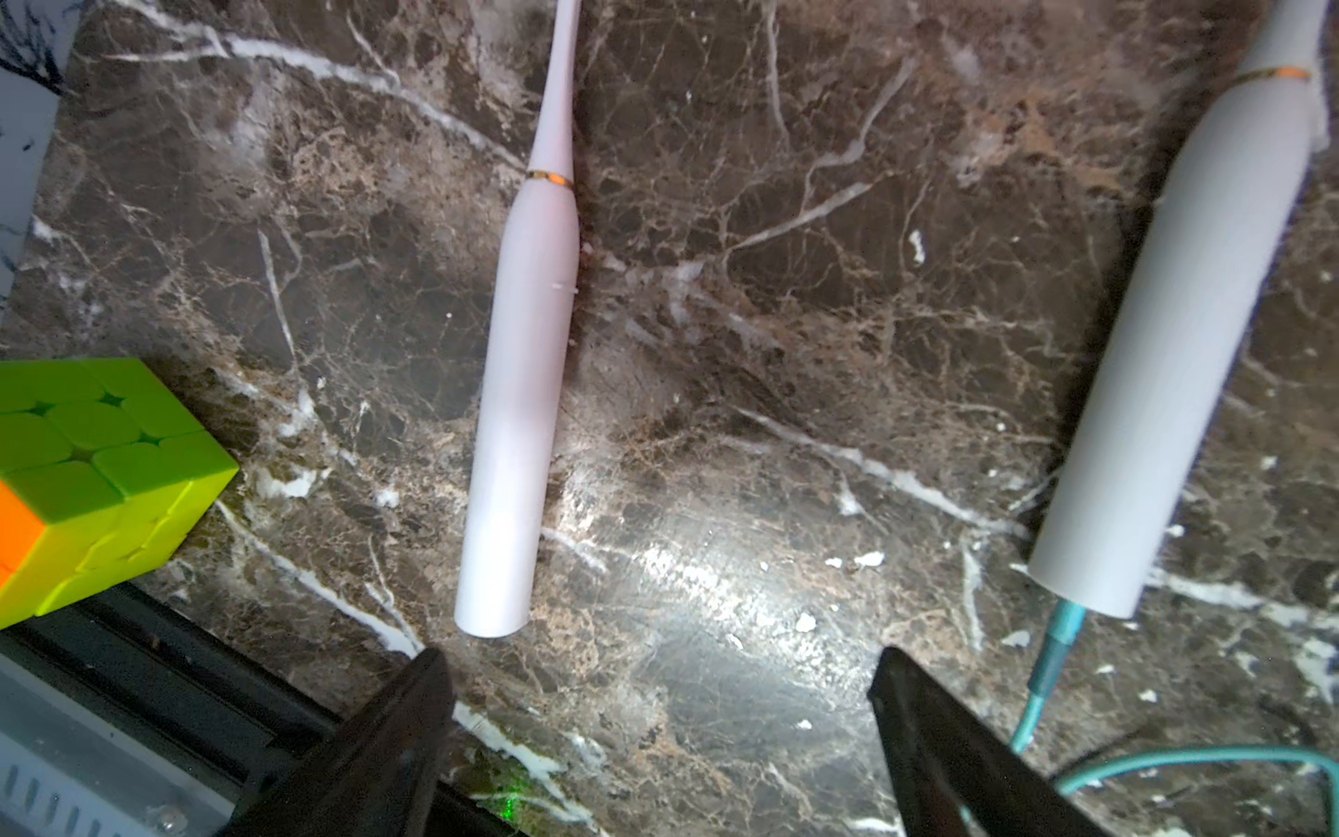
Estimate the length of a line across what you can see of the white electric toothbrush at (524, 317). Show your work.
Real size: about 2.3 cm
Opposite edges: (492, 313), (569, 323)
Apparent size = sqrt((569 - 492)^2 + (323 - 313)^2) = 78 px
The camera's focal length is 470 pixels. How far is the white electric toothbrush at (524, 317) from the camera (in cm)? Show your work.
Distance from the camera = focal length * real size / apparent size = 470 * 2.3 / 78 = 13.9 cm
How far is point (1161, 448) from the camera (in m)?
0.124
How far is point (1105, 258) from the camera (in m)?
0.138
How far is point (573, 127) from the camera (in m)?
0.149
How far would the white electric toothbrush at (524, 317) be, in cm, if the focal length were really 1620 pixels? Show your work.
Distance from the camera = focal length * real size / apparent size = 1620 * 2.3 / 78 = 47.8 cm
